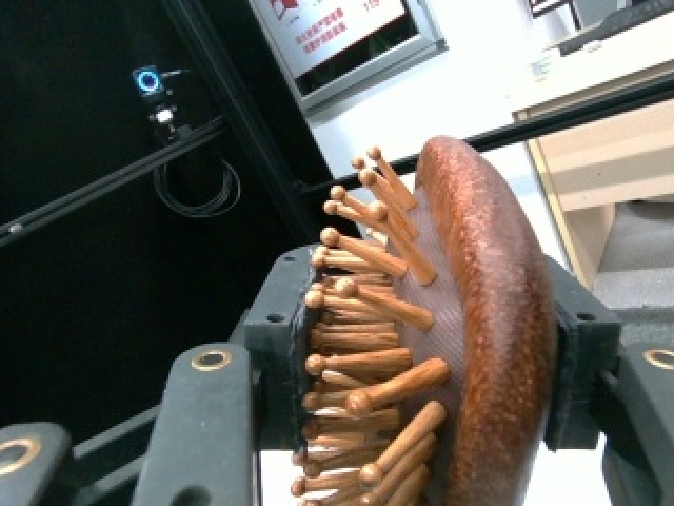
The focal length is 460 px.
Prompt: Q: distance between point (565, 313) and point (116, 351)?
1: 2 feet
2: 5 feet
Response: 2

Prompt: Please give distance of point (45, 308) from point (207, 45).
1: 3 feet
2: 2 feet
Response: 1

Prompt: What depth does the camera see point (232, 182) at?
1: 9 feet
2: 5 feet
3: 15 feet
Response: 2

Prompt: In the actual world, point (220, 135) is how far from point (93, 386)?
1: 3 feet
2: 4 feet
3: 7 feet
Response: 1

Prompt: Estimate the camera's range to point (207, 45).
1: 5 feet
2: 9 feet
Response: 1

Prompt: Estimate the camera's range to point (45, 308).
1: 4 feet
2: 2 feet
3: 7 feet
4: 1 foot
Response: 1

